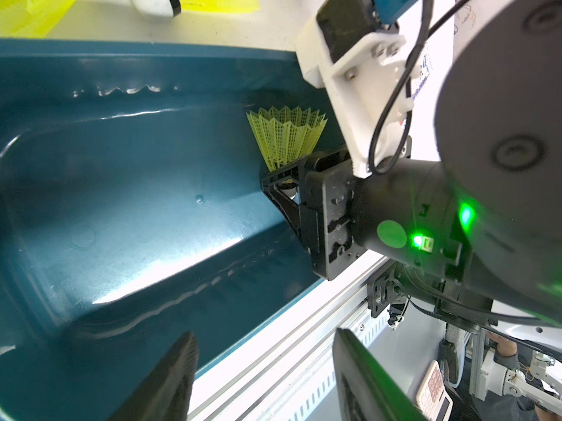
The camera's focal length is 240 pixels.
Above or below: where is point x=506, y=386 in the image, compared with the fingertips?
below
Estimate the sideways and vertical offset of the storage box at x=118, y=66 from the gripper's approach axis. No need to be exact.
7 centimeters to the left, 9 centimeters up
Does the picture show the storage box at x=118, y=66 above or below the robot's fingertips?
above
